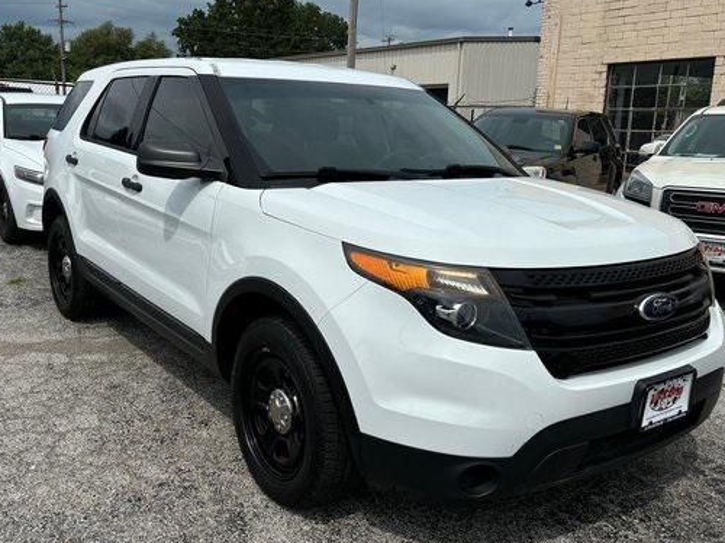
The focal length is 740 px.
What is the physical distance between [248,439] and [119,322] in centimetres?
262

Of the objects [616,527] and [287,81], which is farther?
[287,81]

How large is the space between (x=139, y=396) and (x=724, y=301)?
17.1ft

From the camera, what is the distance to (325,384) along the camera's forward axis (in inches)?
102

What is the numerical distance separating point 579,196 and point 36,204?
5.91 metres

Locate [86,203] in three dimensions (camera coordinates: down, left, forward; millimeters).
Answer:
(-430, 1743, 4624)

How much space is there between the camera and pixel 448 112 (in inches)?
170

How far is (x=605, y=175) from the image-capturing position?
9948 millimetres

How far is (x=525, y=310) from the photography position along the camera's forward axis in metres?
2.36

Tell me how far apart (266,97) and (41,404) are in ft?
6.70

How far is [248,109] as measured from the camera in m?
3.40

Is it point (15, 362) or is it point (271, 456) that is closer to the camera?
point (271, 456)

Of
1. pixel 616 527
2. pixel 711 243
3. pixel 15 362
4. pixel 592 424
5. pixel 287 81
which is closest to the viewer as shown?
pixel 592 424

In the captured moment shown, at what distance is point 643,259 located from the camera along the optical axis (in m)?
2.65

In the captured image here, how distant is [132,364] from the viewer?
455cm

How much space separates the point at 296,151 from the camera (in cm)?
328

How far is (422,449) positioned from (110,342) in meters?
3.19

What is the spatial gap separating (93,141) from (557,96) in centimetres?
1344

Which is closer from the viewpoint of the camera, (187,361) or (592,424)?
(592,424)

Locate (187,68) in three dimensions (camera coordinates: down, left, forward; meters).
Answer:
(-1.03, 0.89, 3.74)

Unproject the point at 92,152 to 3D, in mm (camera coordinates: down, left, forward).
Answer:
(-732, 1665, 4517)

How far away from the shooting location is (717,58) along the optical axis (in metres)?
13.5

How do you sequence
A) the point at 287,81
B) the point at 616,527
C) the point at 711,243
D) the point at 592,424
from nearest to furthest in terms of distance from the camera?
the point at 592,424
the point at 616,527
the point at 287,81
the point at 711,243
